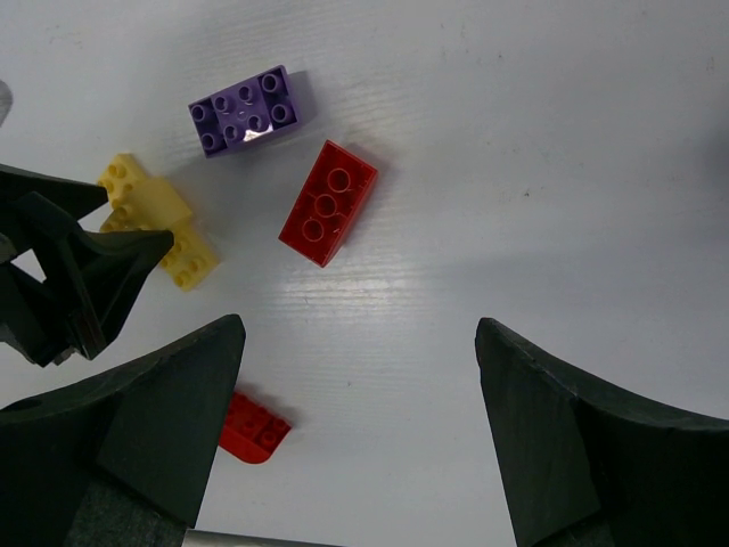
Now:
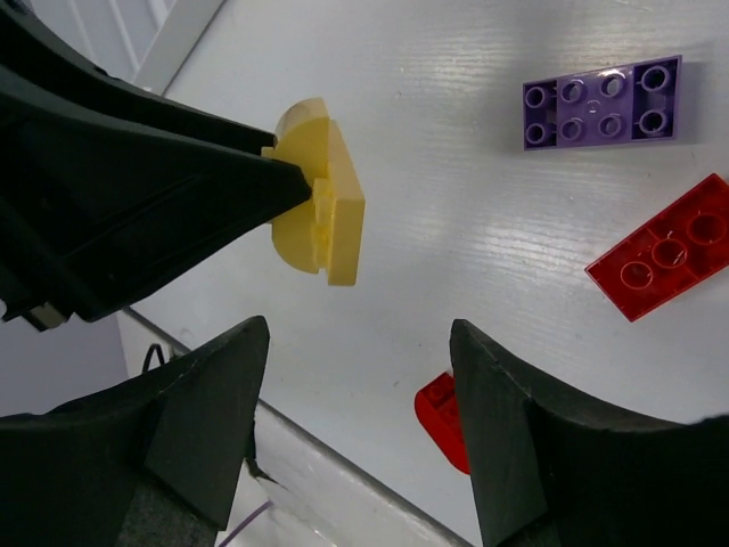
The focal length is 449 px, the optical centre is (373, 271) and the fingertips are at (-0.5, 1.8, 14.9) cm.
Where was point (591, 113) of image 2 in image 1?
[240, 116]
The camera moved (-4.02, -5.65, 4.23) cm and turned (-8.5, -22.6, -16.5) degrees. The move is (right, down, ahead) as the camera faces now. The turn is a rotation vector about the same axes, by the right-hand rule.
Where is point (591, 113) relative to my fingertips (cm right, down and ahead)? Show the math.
In image 1: (240, 116)
Lens distortion: small
Without the rotation = (240, 116) rotated by (8.5, 22.6, 16.5) degrees = (478, 33)
Parallax in x = 478 - 591 = -113 px
Pixels from centre = 478 - 373 = 105 px
Depth = (focal length * move right - pixels from centre * move ahead) / parallax = (449 * (-4.02) - 105 * 4.23) / (-113) = (-1804.98 - 444.15) / (-113) = -2249.13 / (-113) = 19.9 cm
Right of the camera = (x - centre x) * depth / focal length = (591 - 373) * 19.9 / 449 = 9.7 cm
Down from the camera = (y - centre y) * depth / focal length = (113 - 271) * 19.9 / 449 = -7.0 cm
Offset = (right, down, depth) - fingertips = (9.7, -7.0, 19.9) - (-0.5, 1.8, 14.9) = (10.2, -8.8, 5.0) cm
Would the fingertips close on that exact spot? no
